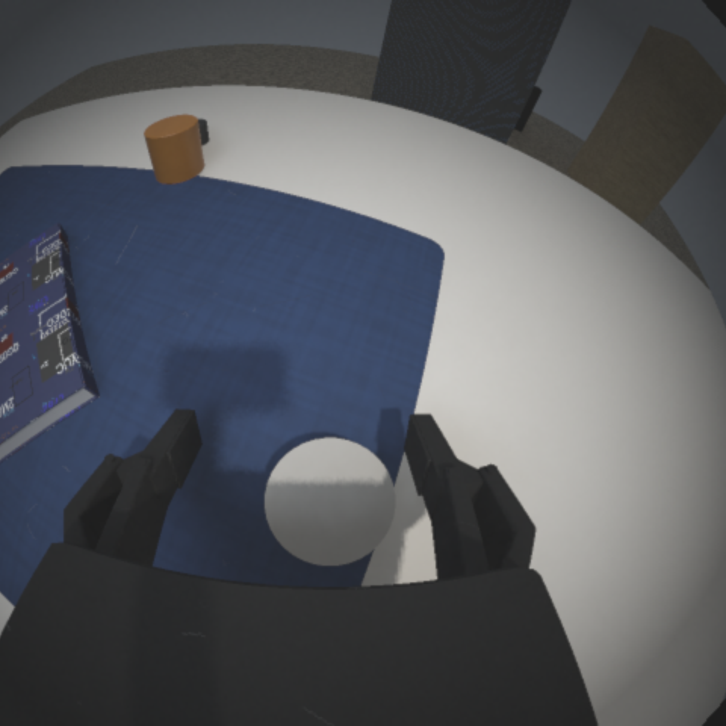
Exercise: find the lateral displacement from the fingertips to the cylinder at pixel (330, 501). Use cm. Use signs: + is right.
+1.4
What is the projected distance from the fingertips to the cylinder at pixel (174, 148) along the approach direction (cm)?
15.1
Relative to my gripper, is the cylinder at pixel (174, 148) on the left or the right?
left
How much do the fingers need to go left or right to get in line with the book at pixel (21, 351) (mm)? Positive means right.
-186
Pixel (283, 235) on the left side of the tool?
Yes.
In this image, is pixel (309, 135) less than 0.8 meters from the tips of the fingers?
Yes.
